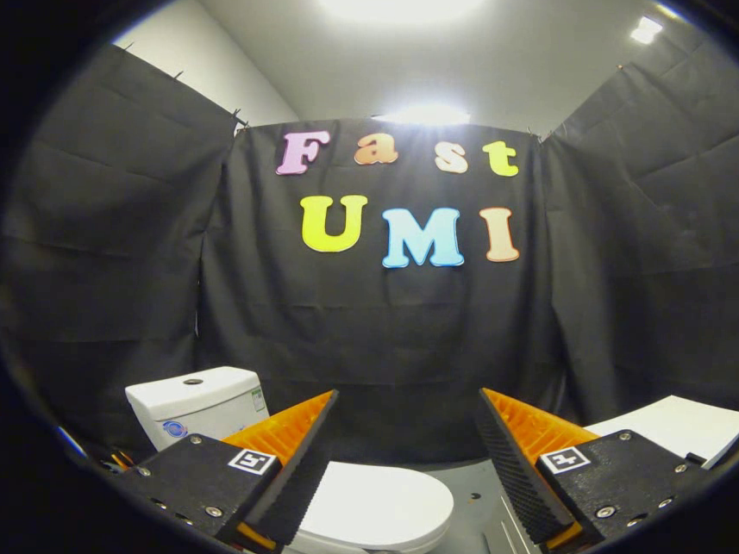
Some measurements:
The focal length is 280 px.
What distance separates pixel x=277, y=145 from the camera in feet? Roughly is fine. Number only.
Answer:
4
Do you think pixel x=287, y=227 or pixel x=504, y=389 is closer to the camera?
Answer:
pixel x=504, y=389
Which object lies further away from the lens, pixel x=436, y=464 or pixel x=278, y=108?
Answer:
pixel x=278, y=108
From pixel x=248, y=190, how far is pixel x=436, y=464 in feet? Roughly is fine. Number only.
Answer:
6
Camera-to-pixel x=370, y=209 range in feet? Roughly is fine. Number only.
Answer:
4
What's the spatial distance between pixel x=278, y=108 and pixel x=504, y=389 in feet? Roughly is fine. Number only.
Answer:
11
